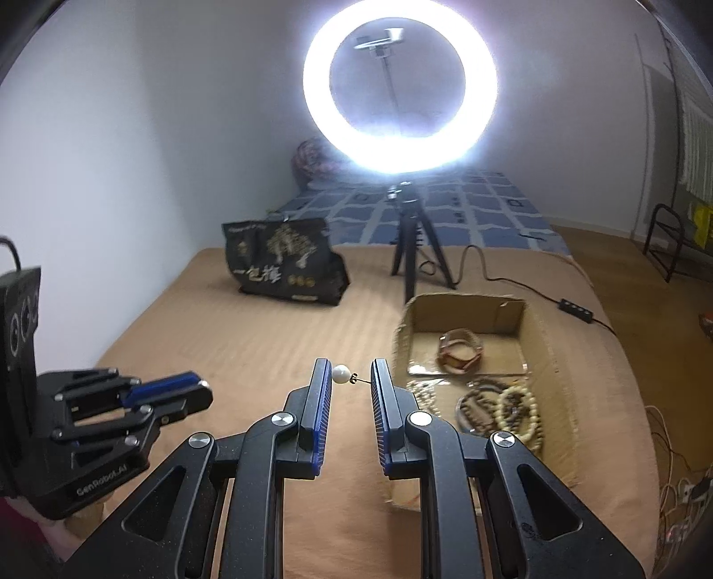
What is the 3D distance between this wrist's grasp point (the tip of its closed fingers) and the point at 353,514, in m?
0.177

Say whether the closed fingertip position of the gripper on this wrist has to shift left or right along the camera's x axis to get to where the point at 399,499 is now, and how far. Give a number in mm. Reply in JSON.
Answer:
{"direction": "right", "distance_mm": 42}

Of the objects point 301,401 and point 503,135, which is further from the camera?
point 503,135

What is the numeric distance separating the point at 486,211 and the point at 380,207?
0.346m

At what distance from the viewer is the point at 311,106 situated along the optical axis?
321 millimetres

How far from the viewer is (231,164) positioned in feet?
2.542

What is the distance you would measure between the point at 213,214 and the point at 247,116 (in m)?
0.409

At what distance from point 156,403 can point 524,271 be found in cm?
57.5

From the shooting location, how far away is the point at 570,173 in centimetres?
111.5

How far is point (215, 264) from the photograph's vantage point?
25.56 inches

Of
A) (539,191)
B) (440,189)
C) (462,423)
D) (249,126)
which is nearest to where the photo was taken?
(462,423)

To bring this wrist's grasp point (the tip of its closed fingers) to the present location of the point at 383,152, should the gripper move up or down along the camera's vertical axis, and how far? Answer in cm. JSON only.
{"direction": "up", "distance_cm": 22.9}

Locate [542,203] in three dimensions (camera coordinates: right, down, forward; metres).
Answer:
(1.167, -0.564, 1.303)

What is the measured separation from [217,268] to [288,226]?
326 millimetres

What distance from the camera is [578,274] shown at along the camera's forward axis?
0.429 meters

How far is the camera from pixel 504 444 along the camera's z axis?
62 mm

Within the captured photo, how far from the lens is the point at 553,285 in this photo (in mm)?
412

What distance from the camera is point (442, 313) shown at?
1.145 feet

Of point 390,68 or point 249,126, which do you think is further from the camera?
point 249,126

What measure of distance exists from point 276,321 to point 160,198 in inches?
18.89

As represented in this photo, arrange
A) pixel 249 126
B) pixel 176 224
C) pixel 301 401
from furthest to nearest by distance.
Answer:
pixel 249 126 → pixel 176 224 → pixel 301 401

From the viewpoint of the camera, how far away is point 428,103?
266mm

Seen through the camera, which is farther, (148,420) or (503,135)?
(503,135)

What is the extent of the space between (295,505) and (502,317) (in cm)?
33.4

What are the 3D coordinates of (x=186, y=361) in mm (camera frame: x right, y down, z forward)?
(-270, 108, 383)

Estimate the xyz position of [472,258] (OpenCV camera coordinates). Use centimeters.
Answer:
(24.8, -7.7, 51.8)

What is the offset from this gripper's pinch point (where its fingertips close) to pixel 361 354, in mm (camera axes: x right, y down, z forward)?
(13, 42, 232)
